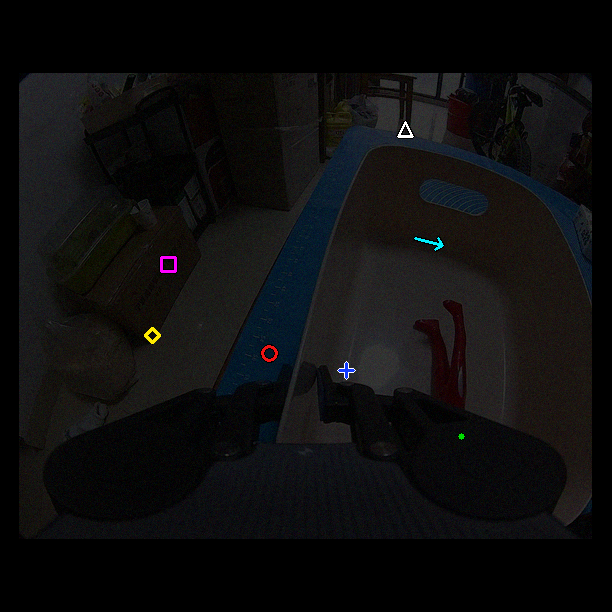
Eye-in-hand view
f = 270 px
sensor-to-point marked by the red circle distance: 22.9 centimetres.
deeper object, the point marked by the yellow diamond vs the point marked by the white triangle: The point marked by the white triangle.
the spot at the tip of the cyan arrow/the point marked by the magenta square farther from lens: The point marked by the magenta square.
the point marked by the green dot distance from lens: 5.9 centimetres.
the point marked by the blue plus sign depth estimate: 21.9 centimetres.
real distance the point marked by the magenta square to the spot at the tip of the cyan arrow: 75.4 centimetres.
